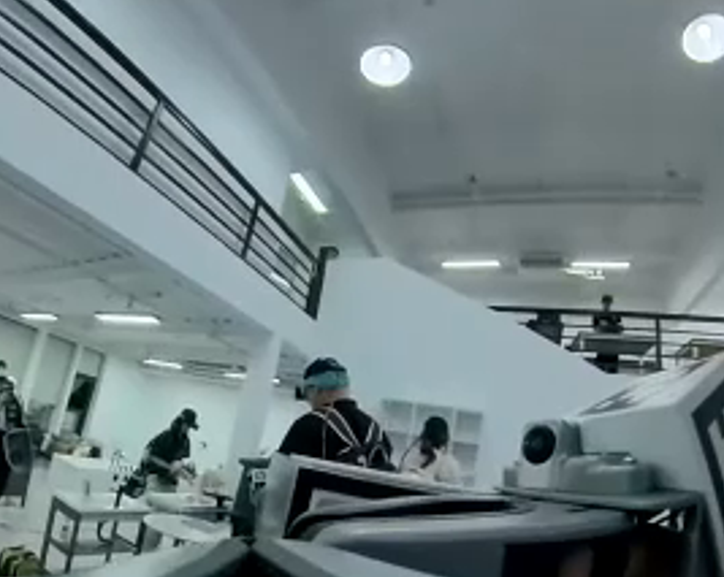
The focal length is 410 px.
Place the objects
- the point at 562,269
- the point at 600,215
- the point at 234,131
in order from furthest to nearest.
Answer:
the point at 562,269, the point at 600,215, the point at 234,131

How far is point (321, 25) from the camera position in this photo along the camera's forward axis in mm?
4333

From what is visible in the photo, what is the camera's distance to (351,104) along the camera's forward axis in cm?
537.4

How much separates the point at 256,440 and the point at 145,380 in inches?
106.82

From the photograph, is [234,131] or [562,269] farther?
[562,269]

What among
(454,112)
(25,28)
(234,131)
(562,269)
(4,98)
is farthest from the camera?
(562,269)

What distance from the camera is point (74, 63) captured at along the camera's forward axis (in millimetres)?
2194

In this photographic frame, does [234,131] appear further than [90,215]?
Yes

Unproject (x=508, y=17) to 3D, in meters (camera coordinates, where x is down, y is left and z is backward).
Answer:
(-2.821, -1.640, -4.075)

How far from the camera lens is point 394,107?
17.546 feet

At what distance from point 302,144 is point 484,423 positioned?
380.6 cm

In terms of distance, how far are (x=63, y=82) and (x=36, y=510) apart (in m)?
4.313

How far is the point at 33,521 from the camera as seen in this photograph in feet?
9.305

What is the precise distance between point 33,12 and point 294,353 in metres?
4.101

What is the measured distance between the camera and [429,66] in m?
4.744

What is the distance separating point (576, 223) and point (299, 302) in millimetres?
4727

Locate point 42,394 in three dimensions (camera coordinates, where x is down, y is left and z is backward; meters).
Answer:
(1.367, 4.229, -4.247)

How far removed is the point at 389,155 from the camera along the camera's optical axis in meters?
6.157

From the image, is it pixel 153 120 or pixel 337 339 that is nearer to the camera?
pixel 153 120

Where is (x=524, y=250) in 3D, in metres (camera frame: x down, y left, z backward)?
(-0.707, -2.940, -7.585)

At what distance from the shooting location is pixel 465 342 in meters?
4.449

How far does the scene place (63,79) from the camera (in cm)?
213.4

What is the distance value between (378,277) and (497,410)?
6.794ft
